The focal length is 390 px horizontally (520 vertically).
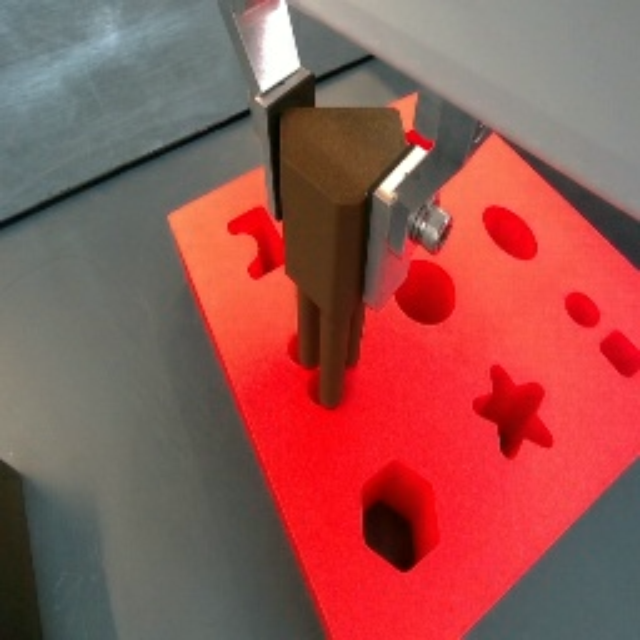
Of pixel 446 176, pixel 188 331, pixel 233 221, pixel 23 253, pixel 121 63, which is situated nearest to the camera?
pixel 446 176

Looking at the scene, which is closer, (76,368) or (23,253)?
(76,368)

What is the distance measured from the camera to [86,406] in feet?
0.81

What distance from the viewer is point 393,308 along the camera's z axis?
216mm

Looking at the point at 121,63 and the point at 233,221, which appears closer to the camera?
the point at 233,221

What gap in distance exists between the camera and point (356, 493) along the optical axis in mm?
173

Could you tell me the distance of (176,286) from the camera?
0.29 metres

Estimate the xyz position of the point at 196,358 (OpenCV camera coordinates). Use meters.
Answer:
(-0.078, 0.020, 0.260)

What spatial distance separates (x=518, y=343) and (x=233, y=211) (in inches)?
6.98

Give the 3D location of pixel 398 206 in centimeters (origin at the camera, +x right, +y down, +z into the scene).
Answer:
(2.4, -2.4, 10.8)

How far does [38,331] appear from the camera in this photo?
0.27 meters

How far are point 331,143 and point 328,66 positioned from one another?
1.048ft

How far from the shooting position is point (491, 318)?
0.21 m

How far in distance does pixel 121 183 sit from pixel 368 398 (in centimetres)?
26.8

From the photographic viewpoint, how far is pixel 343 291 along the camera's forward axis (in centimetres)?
13.3

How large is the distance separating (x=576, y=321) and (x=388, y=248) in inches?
6.72

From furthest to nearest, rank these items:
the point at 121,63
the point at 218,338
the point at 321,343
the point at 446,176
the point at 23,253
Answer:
the point at 121,63, the point at 23,253, the point at 218,338, the point at 321,343, the point at 446,176

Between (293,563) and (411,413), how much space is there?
3.43 inches

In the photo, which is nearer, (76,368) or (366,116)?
(366,116)

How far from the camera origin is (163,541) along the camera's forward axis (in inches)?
8.31

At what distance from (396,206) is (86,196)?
1.032 feet

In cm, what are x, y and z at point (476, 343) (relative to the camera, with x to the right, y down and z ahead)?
(8.6, 0.9, 20.6)

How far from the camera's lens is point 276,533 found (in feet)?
0.70
